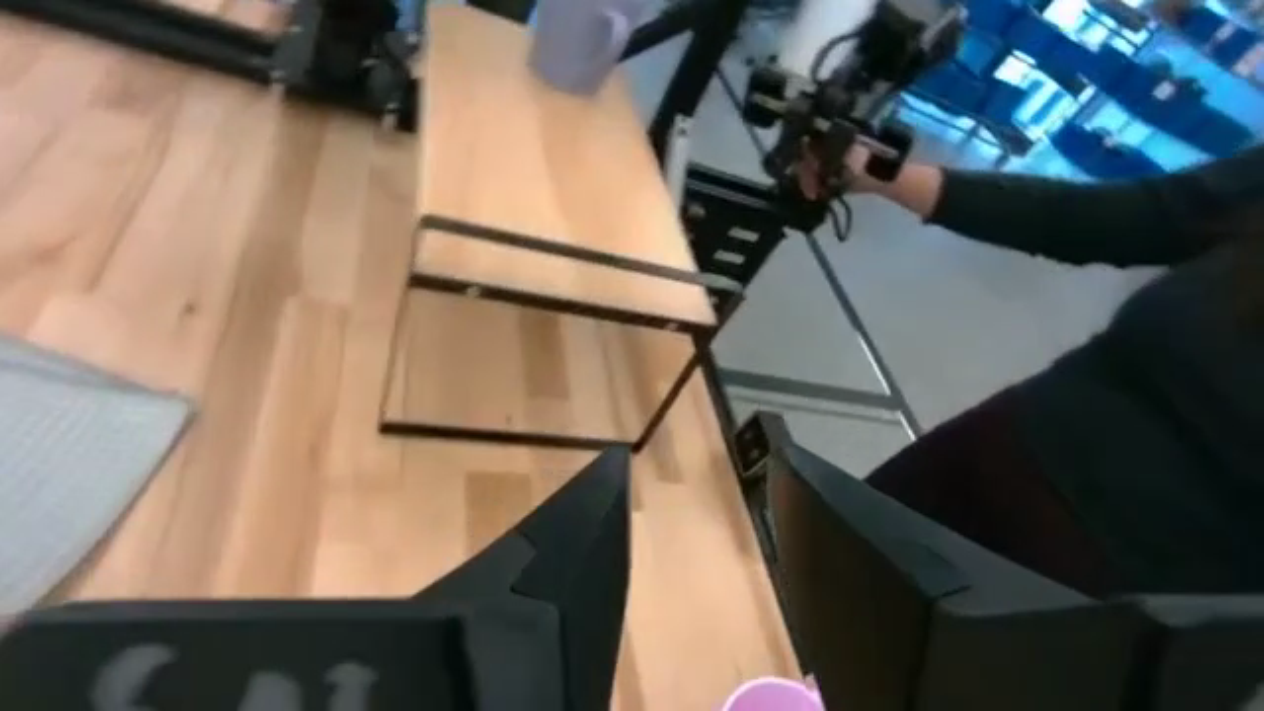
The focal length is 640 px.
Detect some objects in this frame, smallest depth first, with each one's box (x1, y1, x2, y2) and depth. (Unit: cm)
1. gray cloth: [0, 334, 192, 620], 35.2 cm
2. purple mug: [529, 0, 640, 95], 55.2 cm
3. blue chair: [1102, 61, 1167, 113], 402.0 cm
4. blue chair: [1163, 103, 1215, 146], 402.6 cm
5. blue chair: [1082, 45, 1136, 95], 402.9 cm
6. blue chair: [1005, 10, 1070, 61], 407.3 cm
7. blue chair: [1039, 38, 1096, 83], 407.6 cm
8. blue chair: [982, 79, 1027, 124], 428.3 cm

